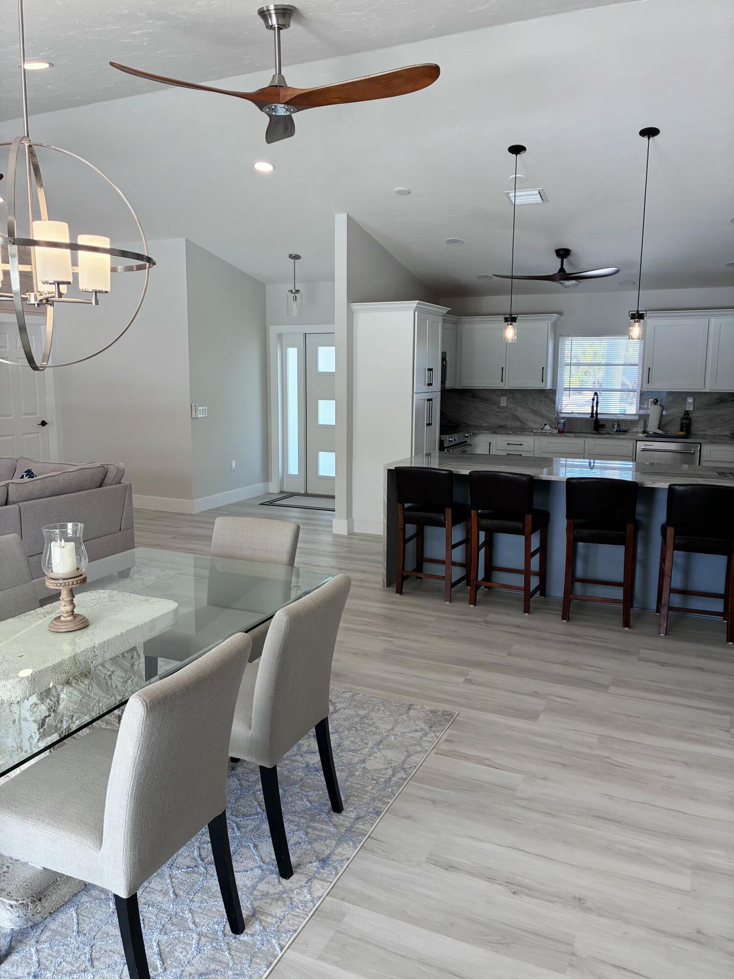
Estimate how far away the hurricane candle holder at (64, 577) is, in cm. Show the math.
Opposite edges: (64, 522), (65, 631)
True size ≈ 35.1 cm
Apparent size = √((65 - 64)² + (631 - 522)²) = 109 px
Focal length ≈ 730 px
Depth = focal length × true size / apparent size = 730 × 35.1 / 109 = 235.1 cm
